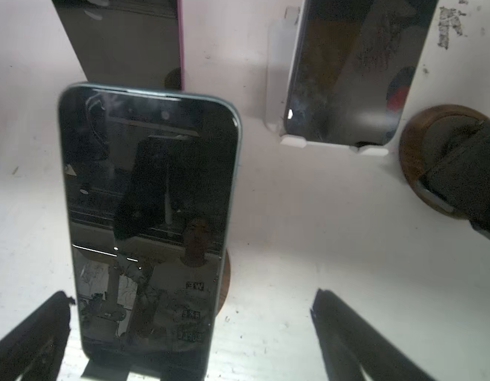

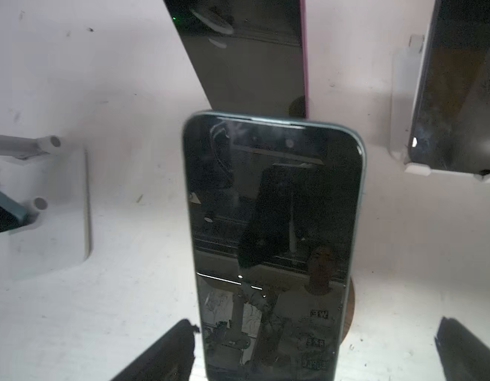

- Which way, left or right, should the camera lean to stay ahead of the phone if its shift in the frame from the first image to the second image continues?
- right
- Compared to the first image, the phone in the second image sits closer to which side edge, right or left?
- right
